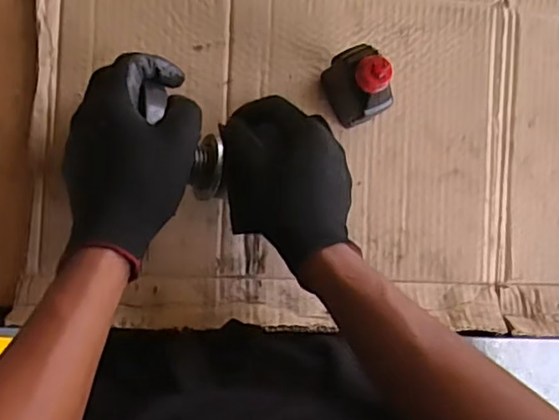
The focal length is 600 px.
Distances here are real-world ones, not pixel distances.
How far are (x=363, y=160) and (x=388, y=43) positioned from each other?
112 mm

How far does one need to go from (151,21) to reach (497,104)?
336 mm

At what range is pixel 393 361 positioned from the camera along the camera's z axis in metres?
0.38

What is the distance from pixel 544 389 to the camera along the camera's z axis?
1470mm

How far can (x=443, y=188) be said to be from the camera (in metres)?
0.57

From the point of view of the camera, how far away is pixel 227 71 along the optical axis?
1.820ft

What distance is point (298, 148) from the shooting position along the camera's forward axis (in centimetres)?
45.0

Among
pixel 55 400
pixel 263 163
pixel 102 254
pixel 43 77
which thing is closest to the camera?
pixel 55 400

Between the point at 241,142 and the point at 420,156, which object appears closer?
the point at 241,142

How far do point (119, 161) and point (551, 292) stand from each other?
430 mm

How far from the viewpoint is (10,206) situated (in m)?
0.54

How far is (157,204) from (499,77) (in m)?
0.36

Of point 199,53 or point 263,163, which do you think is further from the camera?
point 199,53

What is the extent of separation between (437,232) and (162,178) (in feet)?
0.93

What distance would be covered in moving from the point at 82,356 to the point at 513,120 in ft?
1.46

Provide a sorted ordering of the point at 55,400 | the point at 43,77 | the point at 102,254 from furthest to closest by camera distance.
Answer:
the point at 43,77 → the point at 102,254 → the point at 55,400

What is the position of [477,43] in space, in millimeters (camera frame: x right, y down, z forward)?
(191, -160, 571)

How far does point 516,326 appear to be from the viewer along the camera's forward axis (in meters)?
0.55

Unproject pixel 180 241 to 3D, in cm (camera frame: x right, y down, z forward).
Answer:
(-9.1, 2.9, 55.0)

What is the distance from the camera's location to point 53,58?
0.53 m

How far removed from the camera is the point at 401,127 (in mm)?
567

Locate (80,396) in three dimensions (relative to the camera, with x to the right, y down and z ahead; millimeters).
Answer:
(-116, 109, 353)

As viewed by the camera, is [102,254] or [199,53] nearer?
[102,254]
